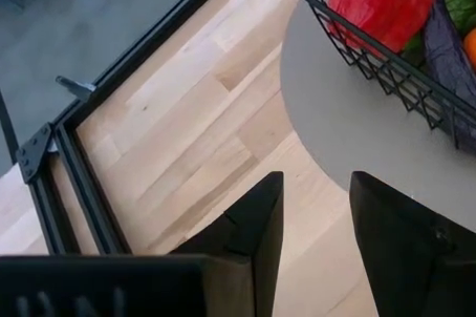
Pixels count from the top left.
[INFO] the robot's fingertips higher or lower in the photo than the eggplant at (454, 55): lower
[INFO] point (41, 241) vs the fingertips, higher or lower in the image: lower
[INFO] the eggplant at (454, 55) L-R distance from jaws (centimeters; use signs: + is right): 12
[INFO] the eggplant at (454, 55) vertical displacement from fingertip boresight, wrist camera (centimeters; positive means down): -2
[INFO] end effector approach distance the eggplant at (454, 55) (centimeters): 16
